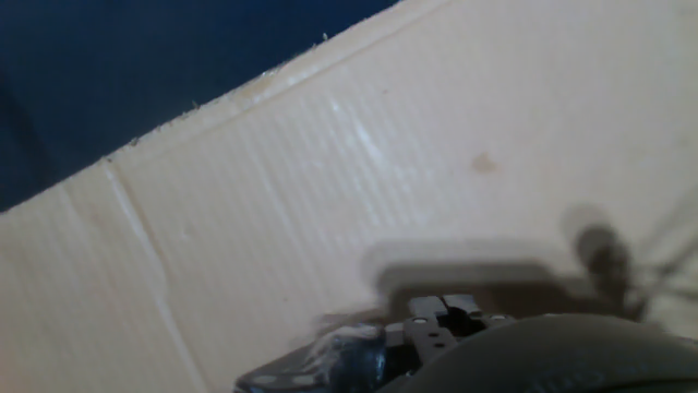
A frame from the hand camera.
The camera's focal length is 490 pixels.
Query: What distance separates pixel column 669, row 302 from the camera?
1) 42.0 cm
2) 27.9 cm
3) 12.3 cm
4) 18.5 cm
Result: 2
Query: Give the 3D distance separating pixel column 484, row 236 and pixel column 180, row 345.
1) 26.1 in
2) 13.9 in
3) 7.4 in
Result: 3
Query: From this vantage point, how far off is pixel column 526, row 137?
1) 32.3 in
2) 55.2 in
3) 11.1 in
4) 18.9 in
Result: 3
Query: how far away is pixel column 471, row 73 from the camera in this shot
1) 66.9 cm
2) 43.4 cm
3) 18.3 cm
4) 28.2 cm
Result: 4
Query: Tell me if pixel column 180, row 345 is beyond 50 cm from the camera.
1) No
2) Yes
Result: 1
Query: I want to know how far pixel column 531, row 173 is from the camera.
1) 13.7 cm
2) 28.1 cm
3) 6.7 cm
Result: 2
